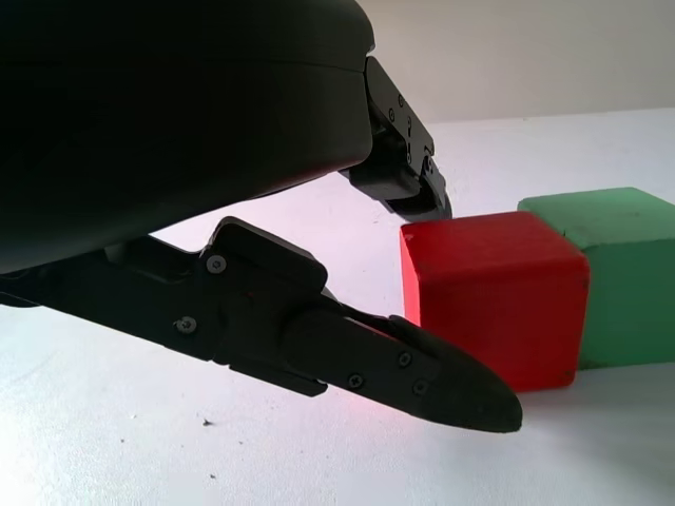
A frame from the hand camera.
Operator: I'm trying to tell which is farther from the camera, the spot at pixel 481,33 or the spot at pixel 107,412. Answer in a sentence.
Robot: Ranking the spot at pixel 481,33 and the spot at pixel 107,412 by depth, the farther comes out as the spot at pixel 481,33.
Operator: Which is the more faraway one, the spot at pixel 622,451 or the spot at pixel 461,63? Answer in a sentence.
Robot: Comparing how far the spot at pixel 622,451 and the spot at pixel 461,63 are from the camera, the farther is the spot at pixel 461,63.
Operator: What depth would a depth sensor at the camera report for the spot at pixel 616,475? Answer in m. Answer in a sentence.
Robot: The spot at pixel 616,475 lies at roughly 0.117 meters from the camera.
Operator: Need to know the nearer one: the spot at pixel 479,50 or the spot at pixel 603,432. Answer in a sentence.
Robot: Of the two, the spot at pixel 479,50 and the spot at pixel 603,432, the one nearest the camera is the spot at pixel 603,432.
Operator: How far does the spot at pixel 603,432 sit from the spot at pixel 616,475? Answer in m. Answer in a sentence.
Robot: The distance of the spot at pixel 616,475 from the spot at pixel 603,432 is about 0.015 meters.
